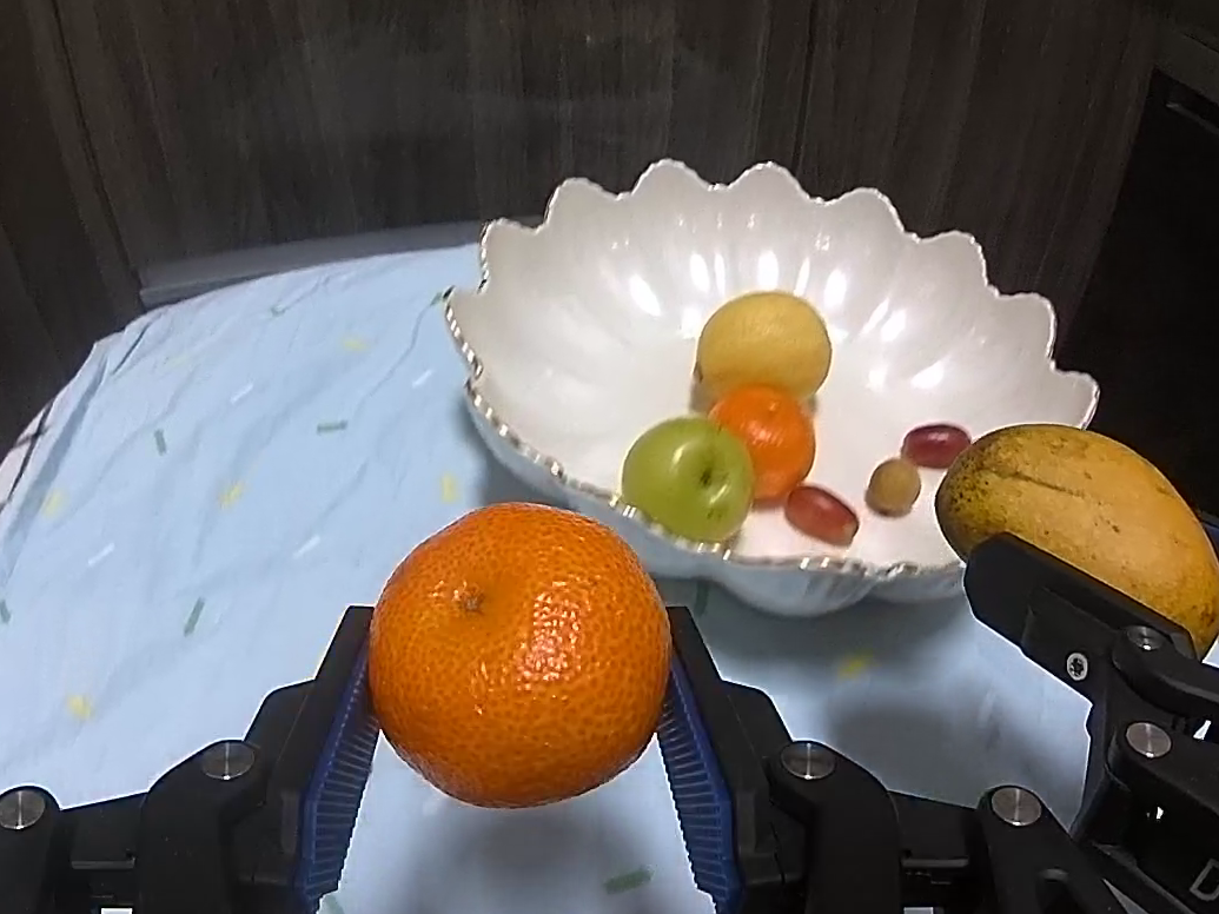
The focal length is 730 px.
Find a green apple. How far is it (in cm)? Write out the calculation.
Location: (686, 479)
Endpoints: (633, 445), (748, 511)
Apparent span = √((748 - 633)² + (511 - 445)²) = 133 px
True span ≈ 4.7 cm
Distance = focal length · true span / apparent span = 730 · 4.7 / 133 = 25.8 cm
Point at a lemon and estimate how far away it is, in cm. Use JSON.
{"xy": [762, 343], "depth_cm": 28.7}
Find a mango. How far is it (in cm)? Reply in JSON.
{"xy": [1084, 522], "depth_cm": 10.8}
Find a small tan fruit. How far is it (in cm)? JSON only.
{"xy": [892, 485], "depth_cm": 26.6}
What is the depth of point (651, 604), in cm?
10.3
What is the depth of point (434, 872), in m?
0.19
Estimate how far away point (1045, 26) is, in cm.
45.6
